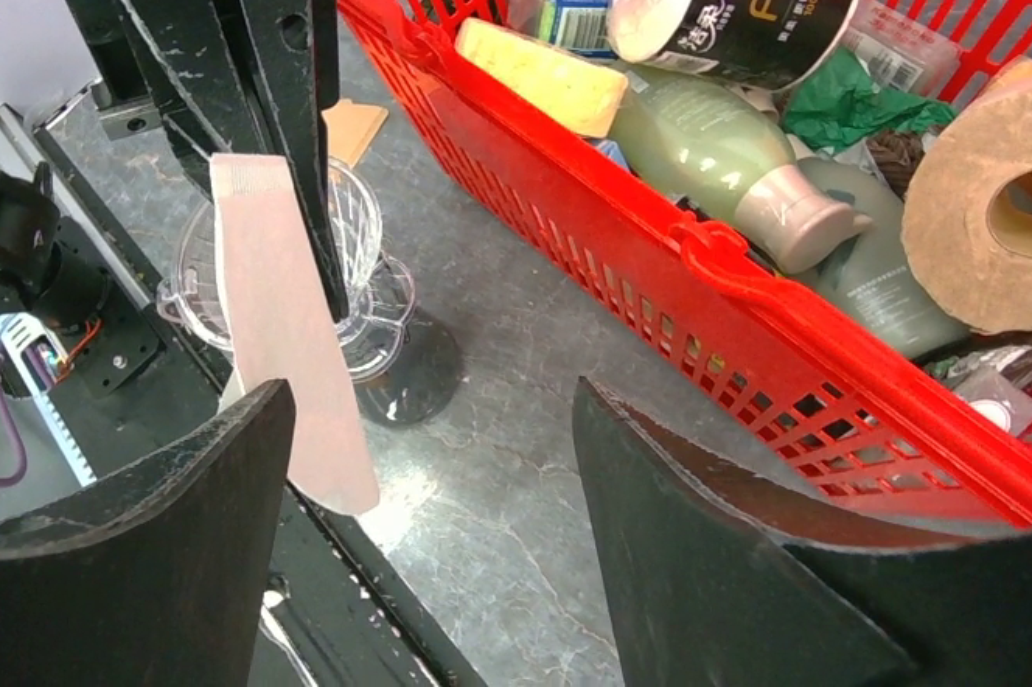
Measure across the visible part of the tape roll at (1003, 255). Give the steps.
True size ≈ 11.2 cm
Edge pixels: (1001, 89), (1001, 331)
Apparent size = 331 − 89 = 242 px
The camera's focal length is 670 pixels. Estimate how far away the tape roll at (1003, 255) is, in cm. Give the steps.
Depth = focal length × true size / apparent size = 670 × 11.2 / 242 = 31.0 cm
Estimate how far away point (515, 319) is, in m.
0.49
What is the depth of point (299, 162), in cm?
18.3
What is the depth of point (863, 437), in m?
0.26
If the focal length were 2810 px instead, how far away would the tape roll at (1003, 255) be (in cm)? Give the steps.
Depth = focal length × true size / apparent size = 2810 × 11.2 / 242 = 130.0 cm
